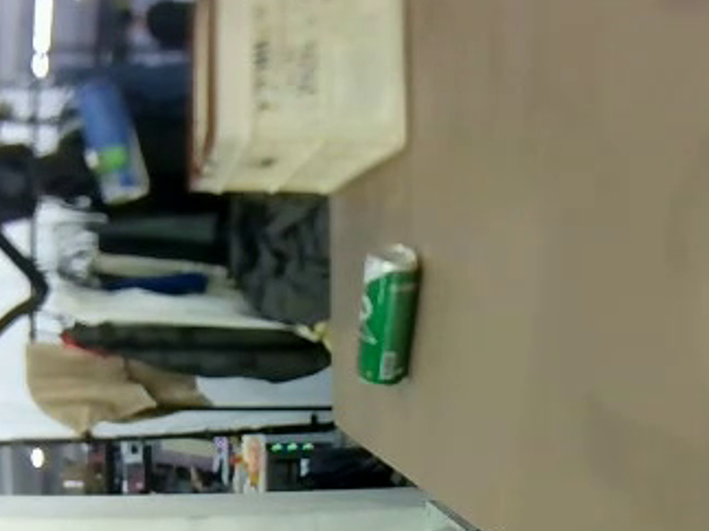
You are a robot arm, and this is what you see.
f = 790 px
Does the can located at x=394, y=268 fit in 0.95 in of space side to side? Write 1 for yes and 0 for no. 0
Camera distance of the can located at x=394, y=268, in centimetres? Along the camera's viewing axis, the can located at x=394, y=268 is 75.6 cm out.
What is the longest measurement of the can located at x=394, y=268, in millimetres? The length of the can located at x=394, y=268 is about 139 mm.
